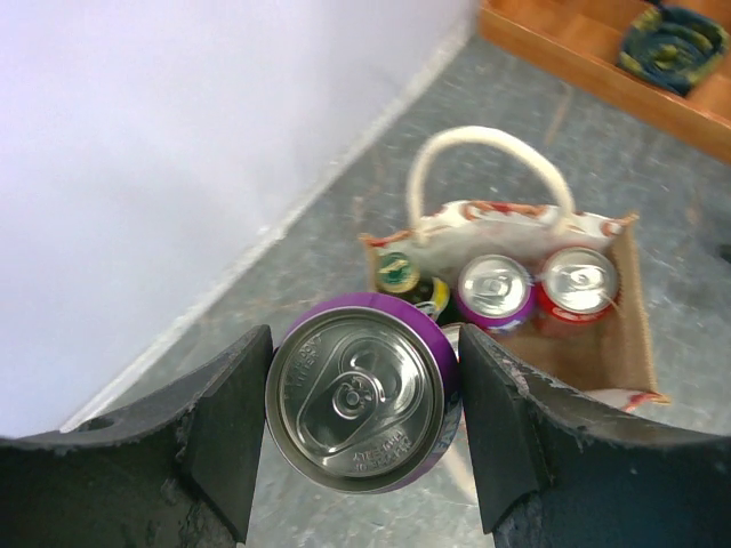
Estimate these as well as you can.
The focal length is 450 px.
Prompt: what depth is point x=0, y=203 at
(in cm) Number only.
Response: 32.0

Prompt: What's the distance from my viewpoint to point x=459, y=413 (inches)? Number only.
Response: 5.4

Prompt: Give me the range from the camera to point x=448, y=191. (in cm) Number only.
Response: 52.7

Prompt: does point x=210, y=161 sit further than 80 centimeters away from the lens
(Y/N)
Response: N

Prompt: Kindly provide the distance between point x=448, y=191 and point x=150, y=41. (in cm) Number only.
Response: 33.4

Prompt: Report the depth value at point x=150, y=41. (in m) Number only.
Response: 0.318

